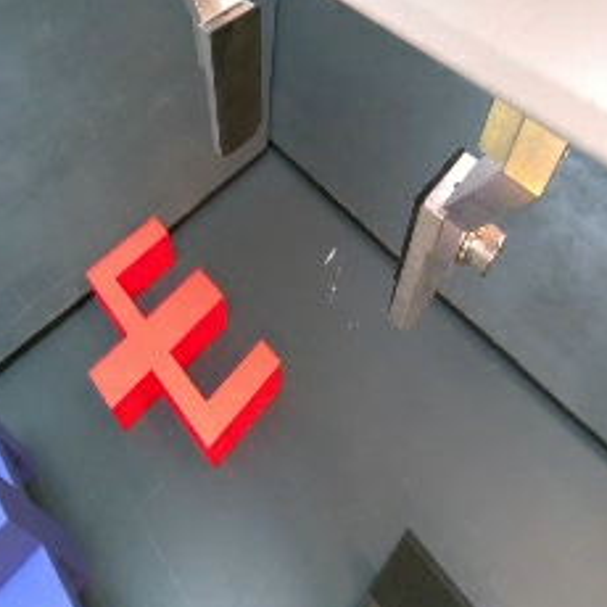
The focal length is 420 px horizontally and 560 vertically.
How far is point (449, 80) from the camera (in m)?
0.287
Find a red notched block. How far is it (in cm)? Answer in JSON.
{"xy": [157, 349], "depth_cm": 29.9}
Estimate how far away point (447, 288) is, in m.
0.352
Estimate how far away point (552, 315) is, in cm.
30.0
